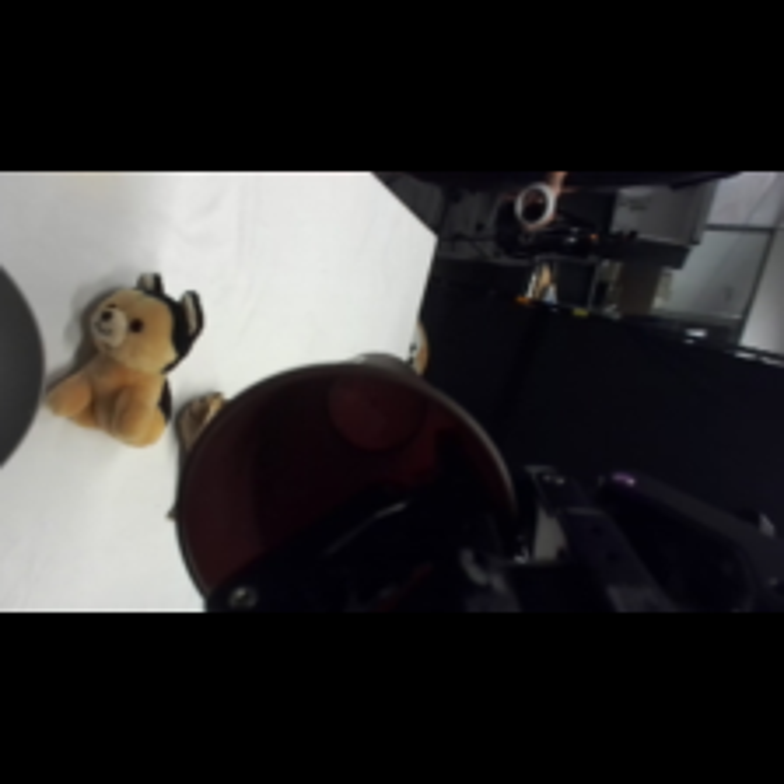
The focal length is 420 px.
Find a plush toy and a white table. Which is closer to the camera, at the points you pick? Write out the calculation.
Plush toy: pixel (127, 369), depth ≈ 30.9 cm
White table: pixel (299, 264), depth ≈ 50.9 cm
Comparison: 30.9 < 50.9
Closer to the camera: plush toy
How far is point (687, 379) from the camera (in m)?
1.857
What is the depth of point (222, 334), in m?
0.434
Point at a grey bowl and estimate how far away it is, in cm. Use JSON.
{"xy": [15, 376], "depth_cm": 24.8}
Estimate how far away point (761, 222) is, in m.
3.644
